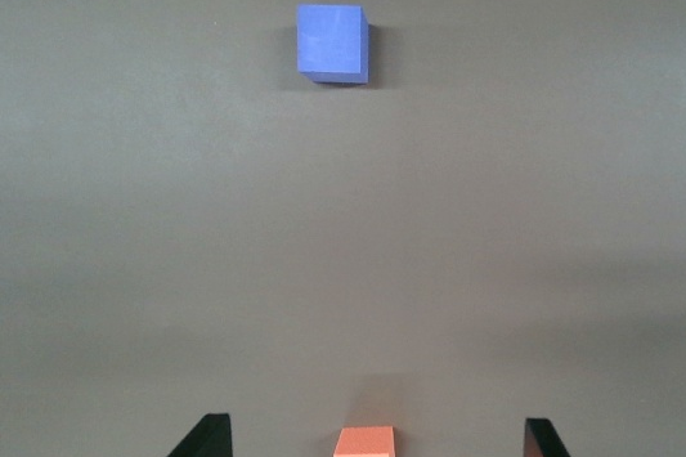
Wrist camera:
Prompt: Teleop here, how wide is the blue block so I can set the jaws (mm)? A rough figure will do.
Response: 64 mm.

Prompt: camera to the blue block distance pls
(Unit: mm) A rough figure will do.
Response: 454 mm.

